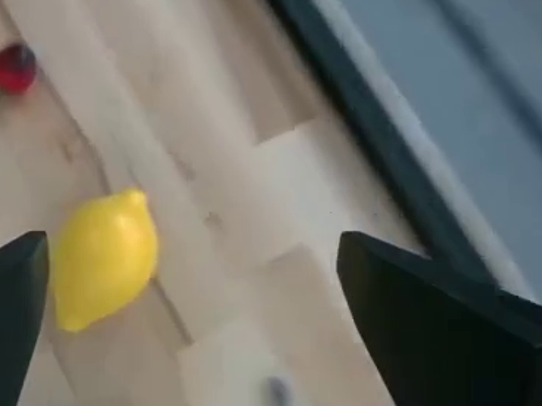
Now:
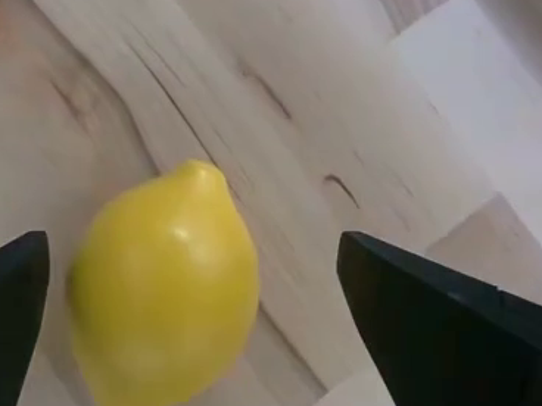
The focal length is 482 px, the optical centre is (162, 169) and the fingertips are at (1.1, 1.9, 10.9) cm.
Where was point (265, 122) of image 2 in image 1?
[177, 179]
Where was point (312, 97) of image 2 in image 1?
[206, 169]
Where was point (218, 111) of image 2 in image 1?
[151, 168]
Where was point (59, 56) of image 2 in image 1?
[66, 126]
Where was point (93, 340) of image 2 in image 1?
[65, 274]
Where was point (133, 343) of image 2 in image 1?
[86, 278]
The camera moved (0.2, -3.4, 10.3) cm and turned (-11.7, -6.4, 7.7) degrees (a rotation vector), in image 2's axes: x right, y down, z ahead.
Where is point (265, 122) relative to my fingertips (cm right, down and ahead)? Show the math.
In image 1: (177, 179)
Lens distortion: small
Without the rotation = (177, 179) rotated by (11.7, 6.4, -7.7) degrees = (227, 73)
Disparity in y = 73 - 122 = -49 px
Pixels from centre = 73 - 169 = -96 px
Depth = (focal length × move down - pixels from centre × move ahead) / disparity = (482 × (-3.4) - (-96) × 10.3) / (-49) = (-1638.8 - (-988.8)) / (-49) = -650 / (-49) = 13.3 cm
Right of the camera = (x - centre x) × depth / focal length = (265 - 162) × 13.3 / 482 = 2.8 cm
Down from the camera = (y - centre y) × depth / focal length = (122 - 169) × 13.3 / 482 = -1.3 cm
Offset = (right, down, depth) - fingertips = (2.8, -1.3, 13.3) - (1.1, 1.9, 10.9) = (1.7, -3.2, 2.4) cm
Between the fingers? no
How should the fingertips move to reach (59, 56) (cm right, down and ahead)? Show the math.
In image 1: (66, 126)
Lens distortion: small
Without the rotation = (66, 126) rotated by (11.7, 6.4, -7.7) degrees = (107, 35)
Disparity in x = 107 - 59 = 48 px
Pixels from centre = 107 - 162 = -55 px
Depth = (focal length × move right - pixels from centre × move ahead) / disparity = (482 × 0.2 - (-55) × 10.3) / 48 = (96.4 - (-566.5)) / 48 = 662.9 / 48 = 13.8 cm
Right of the camera = (x - centre x) × depth / focal length = (59 - 162) × 13.8 / 482 = -2.9 cm
Down from the camera = (y - centre y) × depth / focal length = (56 - 169) × 13.8 / 482 = -3.2 cm
Offset = (right, down, depth) - fingertips = (-2.9, -3.2, 13.8) - (1.1, 1.9, 10.9) = (-4.0, -5.1, 2.9) cm
Between the fingers? no
